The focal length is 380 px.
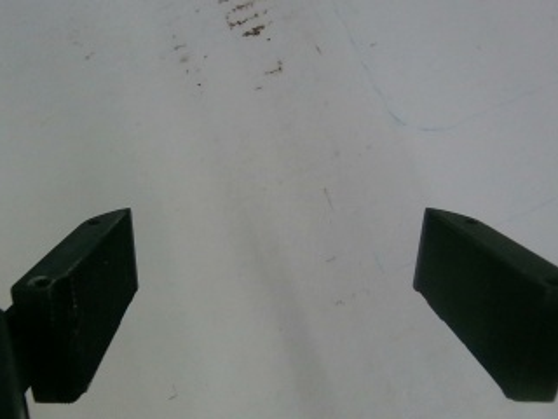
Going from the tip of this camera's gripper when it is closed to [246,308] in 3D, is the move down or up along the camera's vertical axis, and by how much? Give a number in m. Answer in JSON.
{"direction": "down", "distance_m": 0.053}

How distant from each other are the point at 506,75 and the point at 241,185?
197mm

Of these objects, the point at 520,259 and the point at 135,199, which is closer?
the point at 520,259

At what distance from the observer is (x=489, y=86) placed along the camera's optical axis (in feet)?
0.893

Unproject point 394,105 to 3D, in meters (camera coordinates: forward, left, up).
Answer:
(0.264, -0.077, 0.070)

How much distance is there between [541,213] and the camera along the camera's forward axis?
26.1 cm

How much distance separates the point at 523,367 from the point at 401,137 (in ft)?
0.674

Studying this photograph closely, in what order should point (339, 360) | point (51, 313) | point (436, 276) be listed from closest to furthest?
point (51, 313)
point (436, 276)
point (339, 360)

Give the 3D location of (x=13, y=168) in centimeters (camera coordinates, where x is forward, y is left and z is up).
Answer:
(23.5, 17.8, 2.8)

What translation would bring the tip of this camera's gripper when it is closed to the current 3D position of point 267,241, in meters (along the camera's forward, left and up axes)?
(0.129, 0.005, -0.012)

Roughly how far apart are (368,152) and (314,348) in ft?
0.426

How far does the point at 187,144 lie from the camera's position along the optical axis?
0.248 m

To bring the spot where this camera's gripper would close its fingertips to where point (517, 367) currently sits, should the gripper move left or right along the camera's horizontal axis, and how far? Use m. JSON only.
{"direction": "right", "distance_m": 0.047}

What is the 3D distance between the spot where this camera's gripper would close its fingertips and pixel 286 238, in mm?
131

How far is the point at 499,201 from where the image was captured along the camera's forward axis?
25.9 centimetres

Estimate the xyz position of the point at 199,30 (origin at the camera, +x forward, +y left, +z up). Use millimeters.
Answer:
(262, 56, 126)

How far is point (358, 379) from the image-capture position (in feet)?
0.765

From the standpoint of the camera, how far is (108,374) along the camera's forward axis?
22.0 centimetres

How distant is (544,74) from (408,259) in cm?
16.2

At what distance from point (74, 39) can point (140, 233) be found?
0.148m

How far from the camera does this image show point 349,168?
10.00 inches

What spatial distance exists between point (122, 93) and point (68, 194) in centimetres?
7.8

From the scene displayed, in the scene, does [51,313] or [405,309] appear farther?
[405,309]

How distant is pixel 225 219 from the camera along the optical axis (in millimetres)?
242

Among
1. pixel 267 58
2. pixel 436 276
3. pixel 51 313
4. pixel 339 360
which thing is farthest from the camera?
pixel 267 58

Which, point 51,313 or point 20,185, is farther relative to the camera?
point 20,185

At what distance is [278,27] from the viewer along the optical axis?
26.7 cm
